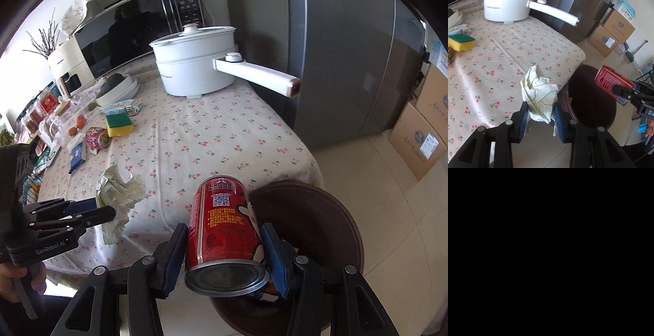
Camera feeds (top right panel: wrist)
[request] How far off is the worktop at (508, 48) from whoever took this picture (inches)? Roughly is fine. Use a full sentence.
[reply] From the viewpoint of this photo, the worktop at (508, 48) is 9 inches away.
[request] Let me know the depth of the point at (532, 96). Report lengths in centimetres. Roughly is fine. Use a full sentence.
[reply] The estimated depth of the point at (532, 96) from the camera is 11 centimetres.
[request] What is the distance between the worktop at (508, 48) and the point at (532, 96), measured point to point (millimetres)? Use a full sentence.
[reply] Going straight from the worktop at (508, 48) to the point at (532, 96) covers 191 millimetres.
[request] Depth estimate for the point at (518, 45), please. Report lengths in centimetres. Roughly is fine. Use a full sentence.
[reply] The distance from the camera to the point at (518, 45) is 25 centimetres.
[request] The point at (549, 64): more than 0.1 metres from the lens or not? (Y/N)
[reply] Y
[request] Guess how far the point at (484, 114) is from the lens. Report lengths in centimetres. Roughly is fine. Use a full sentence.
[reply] The camera is separated from the point at (484, 114) by 13 centimetres.
